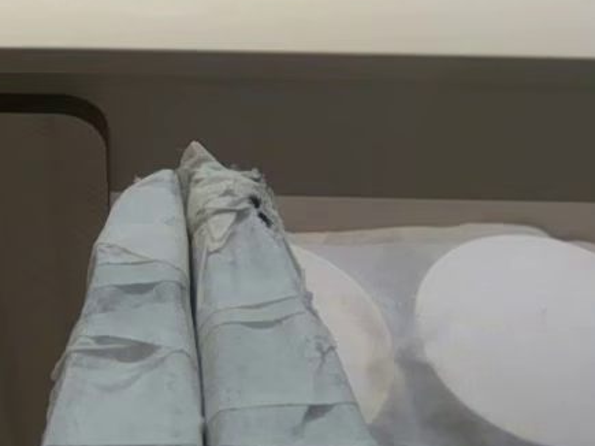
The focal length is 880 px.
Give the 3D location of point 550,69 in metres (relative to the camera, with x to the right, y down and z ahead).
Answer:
(0.111, -0.070, 0.435)

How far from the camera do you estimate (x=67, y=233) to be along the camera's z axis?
0.476 metres

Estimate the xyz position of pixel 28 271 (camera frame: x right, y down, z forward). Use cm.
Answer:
(-15.9, 2.8, 49.7)

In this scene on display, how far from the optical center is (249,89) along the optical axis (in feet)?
1.384

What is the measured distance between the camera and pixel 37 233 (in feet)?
1.559

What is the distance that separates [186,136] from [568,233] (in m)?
0.576

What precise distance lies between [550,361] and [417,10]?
44.8 centimetres

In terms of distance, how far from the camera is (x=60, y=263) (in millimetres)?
494

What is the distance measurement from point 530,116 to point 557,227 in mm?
484

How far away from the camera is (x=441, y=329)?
81.7cm

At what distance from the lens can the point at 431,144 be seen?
0.460m

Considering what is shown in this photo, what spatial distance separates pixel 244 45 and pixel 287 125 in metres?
0.049

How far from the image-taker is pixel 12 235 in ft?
1.561

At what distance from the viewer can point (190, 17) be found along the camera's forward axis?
0.423 meters

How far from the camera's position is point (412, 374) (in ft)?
2.576

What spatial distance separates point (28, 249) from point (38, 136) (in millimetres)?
86

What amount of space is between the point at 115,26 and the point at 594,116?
0.770 ft

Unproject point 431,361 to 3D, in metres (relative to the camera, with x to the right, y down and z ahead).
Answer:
(0.109, 0.119, 0.791)
